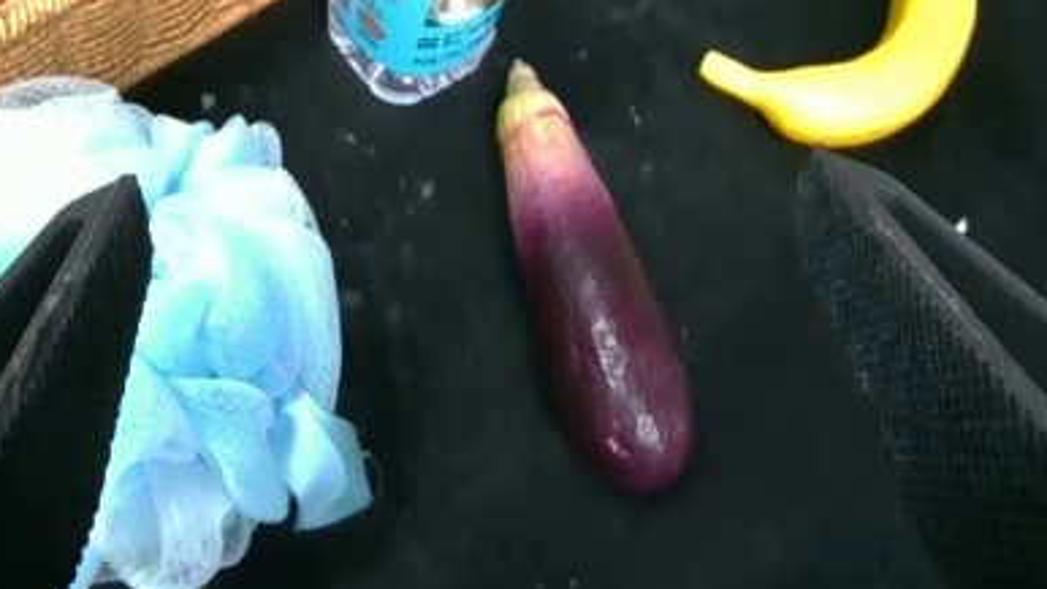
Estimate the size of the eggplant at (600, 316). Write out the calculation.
Actual size ≈ 16.2 cm
Opposite edges: (533, 73), (649, 488)
Size in pixels = √((649 − 533)² + (488 − 73)²) = 431 px
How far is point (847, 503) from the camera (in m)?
0.309
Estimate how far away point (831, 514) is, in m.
0.306
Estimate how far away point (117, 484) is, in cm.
19.3
